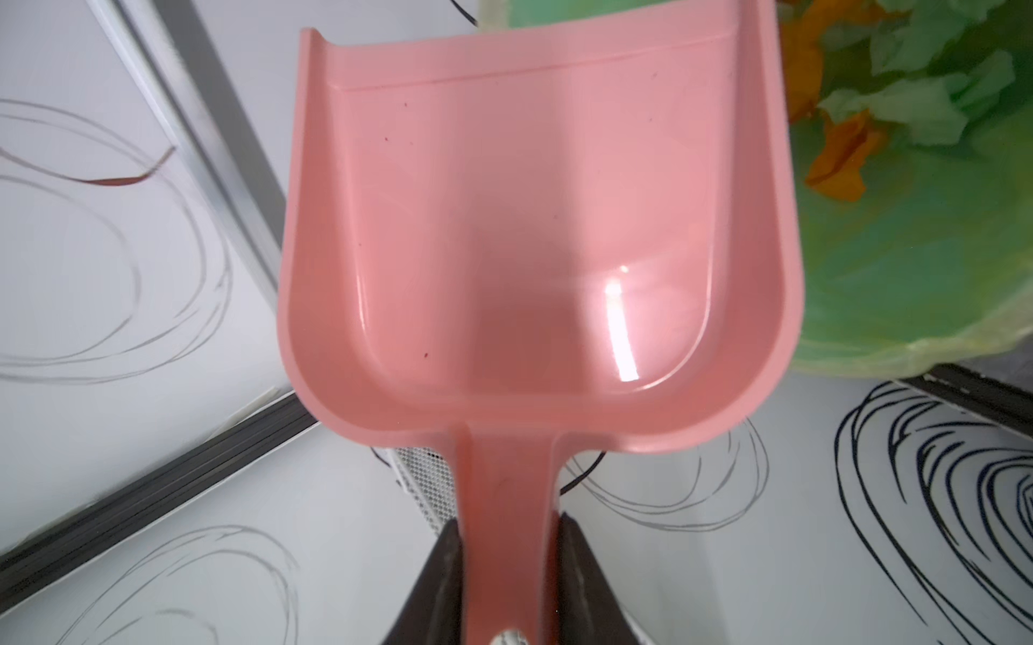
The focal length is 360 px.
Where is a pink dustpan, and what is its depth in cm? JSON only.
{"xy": [543, 283], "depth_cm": 11.8}
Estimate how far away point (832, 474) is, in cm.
31.9
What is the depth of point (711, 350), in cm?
10.7
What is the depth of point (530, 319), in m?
0.120
